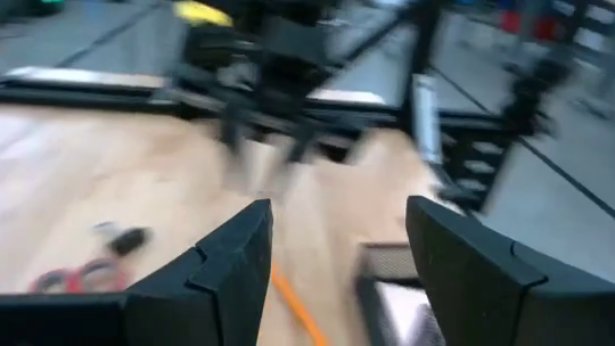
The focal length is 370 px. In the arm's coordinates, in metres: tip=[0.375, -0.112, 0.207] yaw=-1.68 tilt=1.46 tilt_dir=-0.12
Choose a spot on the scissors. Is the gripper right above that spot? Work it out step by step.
Scissors: at (98, 277)
Going straight down, the gripper lands: below the image
Gap right in the image ≈ -0.164 m
Gap up in the image ≈ 0.147 m
Image right, in the arm's axes = (cos(yaw), sin(yaw)) = (cos(-1.68), sin(-1.68)) = (-0.109, -0.994)
Image up, in the arm's axes = (-sin(yaw), cos(yaw)) = (0.994, -0.109)
Move = gap right × image right + gap up × image up = -0.164 × (-0.109, -0.994) + 0.147 × (0.994, -0.109) = (0.164, 0.147) m
Goal = tip + move = (0.375, -0.112) + (0.164, 0.147) = (0.539, 0.035) m
Length of the move = √(0.164² + 0.147²) = 0.220 m
Lined up (within 0.02 m)? 0.220 ≥ 0.02, so no
